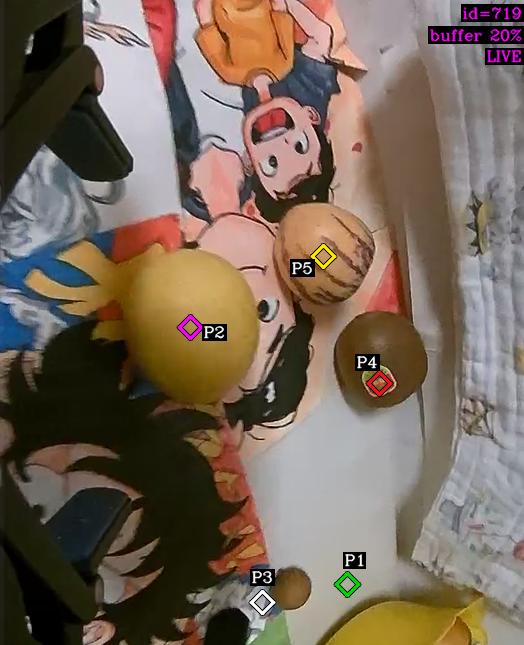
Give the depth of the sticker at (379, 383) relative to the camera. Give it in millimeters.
Depth: 282 mm.
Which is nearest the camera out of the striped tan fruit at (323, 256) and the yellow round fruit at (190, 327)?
The yellow round fruit is in front.
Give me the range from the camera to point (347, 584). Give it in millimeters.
That's 345 mm.
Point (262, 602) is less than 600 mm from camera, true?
Yes.
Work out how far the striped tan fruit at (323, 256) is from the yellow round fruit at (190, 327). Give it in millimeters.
roughly 90 mm
